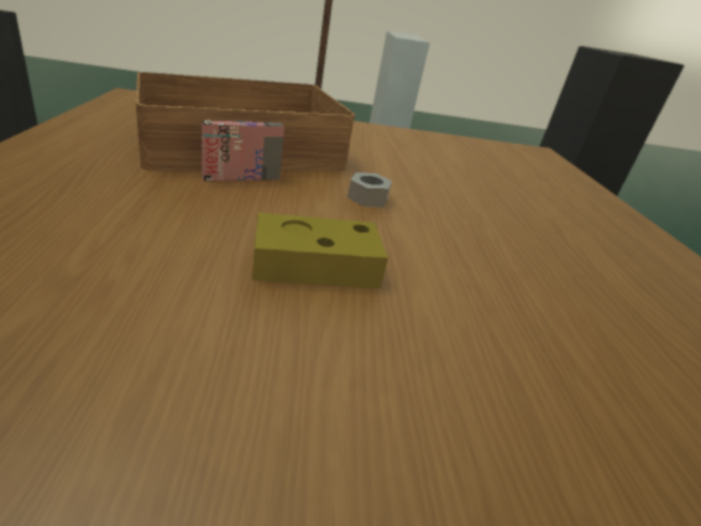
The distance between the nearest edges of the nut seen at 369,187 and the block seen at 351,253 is 83 mm.
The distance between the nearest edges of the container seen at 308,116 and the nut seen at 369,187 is 54 mm.
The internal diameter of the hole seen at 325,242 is 13 mm.
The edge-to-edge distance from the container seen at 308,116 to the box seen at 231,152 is 16 mm.
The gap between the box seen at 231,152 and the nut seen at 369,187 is 76 mm.
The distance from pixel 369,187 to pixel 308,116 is 107 mm.
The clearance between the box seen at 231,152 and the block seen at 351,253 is 120 mm.
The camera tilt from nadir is 58 degrees.
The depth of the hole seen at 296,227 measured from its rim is 4 mm.
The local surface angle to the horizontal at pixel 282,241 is 0 degrees.
